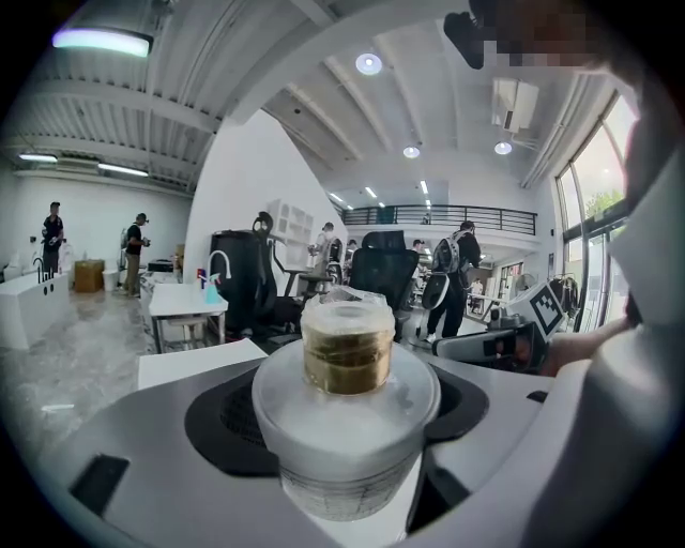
How far into the scene is pixel column 198, row 240, counting from the camera?
1: 12.3 feet
2: 4.4 feet
3: 7.3 feet
4: 20.5 feet
Answer:
2: 4.4 feet
Which is nearer to the camera, would you say: pixel column 451, row 219 or pixel column 358, row 167?
1: pixel column 358, row 167
2: pixel column 451, row 219
Answer:
2: pixel column 451, row 219
Say how far pixel column 452, row 185 is from pixel column 232, row 272.
1: 42.6 feet
2: 22.1 feet
Answer:
2: 22.1 feet
